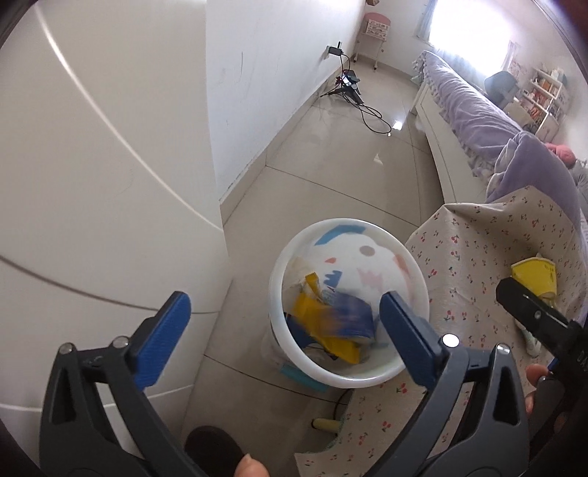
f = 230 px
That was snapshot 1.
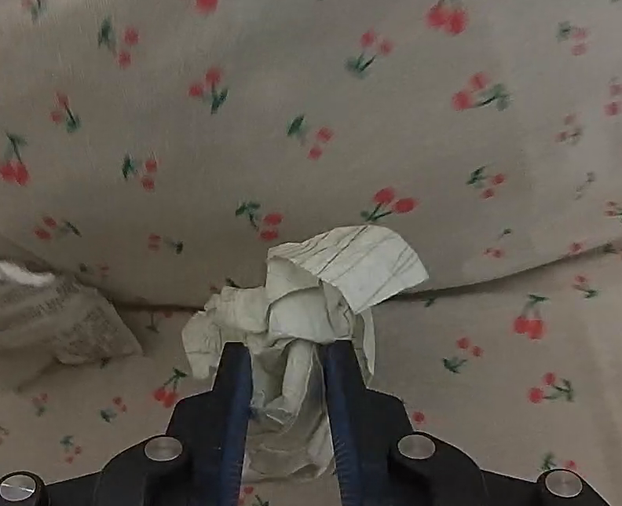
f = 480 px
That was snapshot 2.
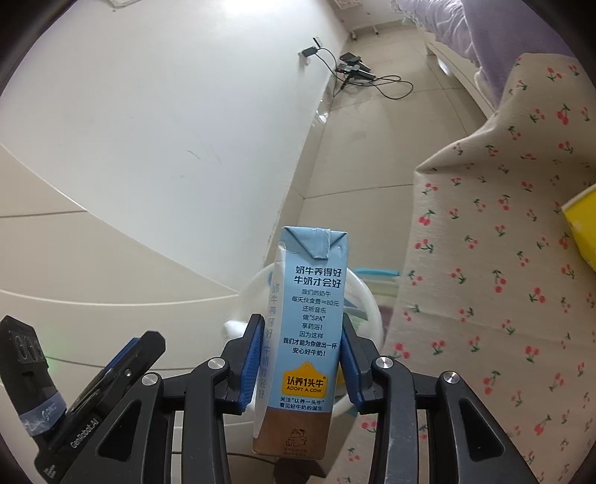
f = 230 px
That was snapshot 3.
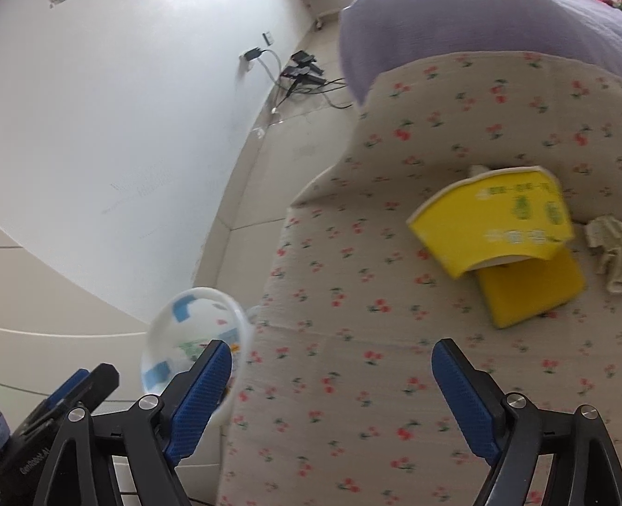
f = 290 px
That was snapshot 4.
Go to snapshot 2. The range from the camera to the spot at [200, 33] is 12.5cm.
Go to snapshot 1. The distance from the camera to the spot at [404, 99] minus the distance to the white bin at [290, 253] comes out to 126.9cm.
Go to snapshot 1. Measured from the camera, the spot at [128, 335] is 13.8cm away.
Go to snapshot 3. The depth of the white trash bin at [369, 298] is 20.4cm.
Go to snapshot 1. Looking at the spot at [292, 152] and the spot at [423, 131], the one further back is the spot at [423, 131].
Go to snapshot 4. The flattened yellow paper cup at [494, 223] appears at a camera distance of 15.9cm.
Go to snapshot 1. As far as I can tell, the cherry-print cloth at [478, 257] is 24.6cm from the camera.
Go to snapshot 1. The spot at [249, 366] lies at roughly 41.0cm from the camera.
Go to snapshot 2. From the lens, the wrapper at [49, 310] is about 18.1cm away.
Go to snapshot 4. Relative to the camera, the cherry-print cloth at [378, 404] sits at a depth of 19.8cm.
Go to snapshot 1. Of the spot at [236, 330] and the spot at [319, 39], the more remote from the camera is the spot at [319, 39].
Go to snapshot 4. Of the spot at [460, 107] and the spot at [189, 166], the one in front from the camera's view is the spot at [460, 107].
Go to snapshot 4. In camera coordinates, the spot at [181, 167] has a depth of 71.9cm.
